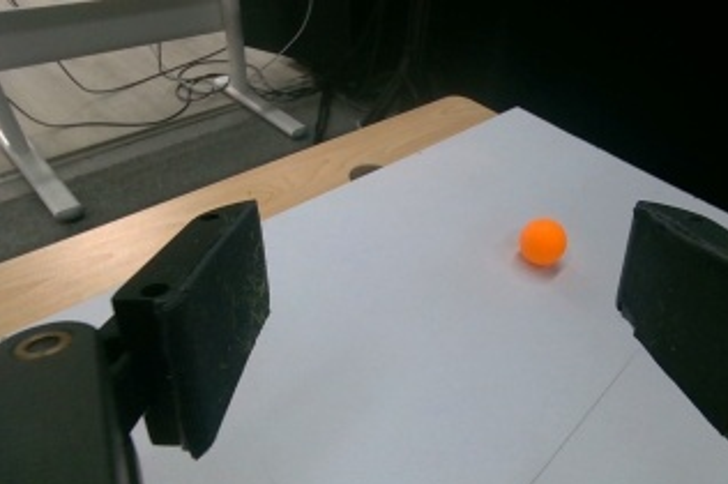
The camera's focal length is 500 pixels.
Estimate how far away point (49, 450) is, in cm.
5.2
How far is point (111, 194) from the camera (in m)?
1.503
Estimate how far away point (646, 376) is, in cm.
36.9
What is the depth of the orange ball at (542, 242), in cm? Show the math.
True size ≈ 3.9 cm
Edges: (542, 220), (542, 266)
Size in pixels = 266 - 220 = 46 px
Distance = focal length · true size / size in pixels = 500 · 3.9 / 46 = 42.4 cm
